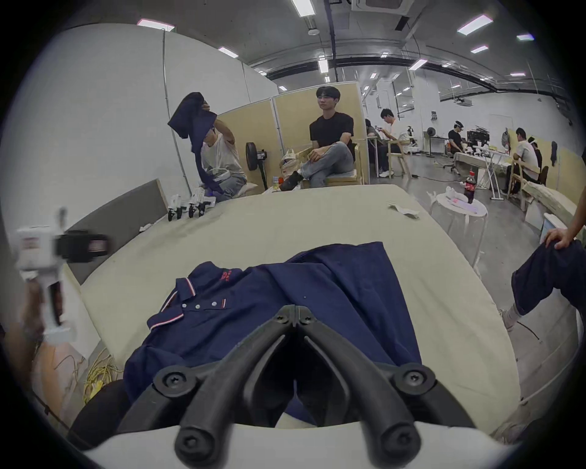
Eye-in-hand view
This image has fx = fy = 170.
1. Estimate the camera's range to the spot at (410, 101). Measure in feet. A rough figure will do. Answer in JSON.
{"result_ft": 15}
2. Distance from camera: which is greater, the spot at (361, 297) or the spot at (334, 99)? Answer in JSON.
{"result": "spot at (334, 99)"}
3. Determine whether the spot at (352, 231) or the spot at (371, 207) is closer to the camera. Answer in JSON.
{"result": "spot at (352, 231)"}
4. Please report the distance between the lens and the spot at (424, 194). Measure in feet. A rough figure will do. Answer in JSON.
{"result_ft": 6}
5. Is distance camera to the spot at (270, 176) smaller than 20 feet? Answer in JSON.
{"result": true}
